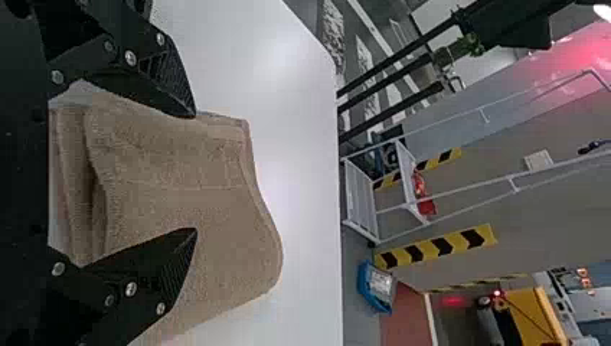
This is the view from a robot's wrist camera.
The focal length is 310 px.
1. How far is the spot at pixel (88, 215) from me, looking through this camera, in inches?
Maybe 9.2 in.
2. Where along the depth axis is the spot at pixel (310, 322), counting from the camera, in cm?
I'd estimate 38.4 cm.
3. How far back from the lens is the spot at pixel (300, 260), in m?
Looks like 0.414 m.
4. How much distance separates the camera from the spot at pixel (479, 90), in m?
That's 2.392 m.
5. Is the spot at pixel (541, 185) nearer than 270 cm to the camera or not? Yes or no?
yes
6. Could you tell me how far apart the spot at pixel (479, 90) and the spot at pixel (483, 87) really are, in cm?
approx 3.6 cm
